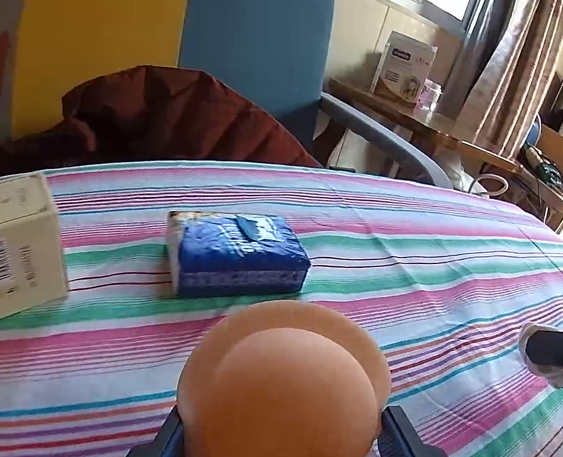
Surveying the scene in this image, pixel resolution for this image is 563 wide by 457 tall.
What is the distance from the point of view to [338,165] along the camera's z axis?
1511 mm

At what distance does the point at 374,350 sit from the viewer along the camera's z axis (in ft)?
0.36

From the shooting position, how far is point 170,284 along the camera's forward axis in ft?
0.60

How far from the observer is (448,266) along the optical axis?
28.5 centimetres

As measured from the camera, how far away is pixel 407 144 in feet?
2.29

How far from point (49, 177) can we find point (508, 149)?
1703 millimetres

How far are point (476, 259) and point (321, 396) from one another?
11.30 inches

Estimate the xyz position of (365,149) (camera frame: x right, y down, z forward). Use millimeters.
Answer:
(355, -351, 1493)

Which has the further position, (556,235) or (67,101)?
(556,235)

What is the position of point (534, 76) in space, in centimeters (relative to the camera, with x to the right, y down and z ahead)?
(109.3, -76.7, 120.1)

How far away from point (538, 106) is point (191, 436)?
189.5 cm

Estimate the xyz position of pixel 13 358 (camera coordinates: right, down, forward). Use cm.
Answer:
(-11.9, 4.9, 11.7)

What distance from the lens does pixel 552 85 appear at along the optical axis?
5.445 feet

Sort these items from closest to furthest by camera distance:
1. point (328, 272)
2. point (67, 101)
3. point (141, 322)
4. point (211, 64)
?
point (141, 322) < point (328, 272) < point (67, 101) < point (211, 64)

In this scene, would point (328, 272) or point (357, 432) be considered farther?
point (328, 272)

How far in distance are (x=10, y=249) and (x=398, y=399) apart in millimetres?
196

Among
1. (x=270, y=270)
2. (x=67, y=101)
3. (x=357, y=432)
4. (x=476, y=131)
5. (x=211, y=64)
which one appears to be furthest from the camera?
(x=476, y=131)

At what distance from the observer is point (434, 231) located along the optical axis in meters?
0.34

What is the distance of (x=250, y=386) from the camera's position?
9.1 cm

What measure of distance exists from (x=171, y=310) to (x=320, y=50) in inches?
34.35

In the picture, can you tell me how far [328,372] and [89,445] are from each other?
0.09 metres

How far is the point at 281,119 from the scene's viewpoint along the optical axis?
88.6 centimetres

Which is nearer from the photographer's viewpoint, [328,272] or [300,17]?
[328,272]
